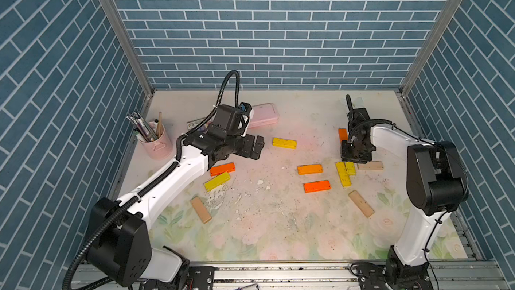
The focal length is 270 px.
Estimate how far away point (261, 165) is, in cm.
99.0
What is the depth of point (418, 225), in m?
0.58
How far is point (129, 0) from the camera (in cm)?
93.9
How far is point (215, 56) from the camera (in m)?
1.13
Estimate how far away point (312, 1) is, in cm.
95.1
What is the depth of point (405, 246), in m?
0.64
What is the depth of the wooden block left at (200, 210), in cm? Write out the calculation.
True size ~ 9.4 cm
Opposite edges: (193, 198), (208, 221)
Size in pixels = sqrt((208 - 193)**2 + (221 - 198)**2) = 27 px
Distance = focal length * true size / size in pixels = 270 * 9.4 / 27 = 94.0 cm
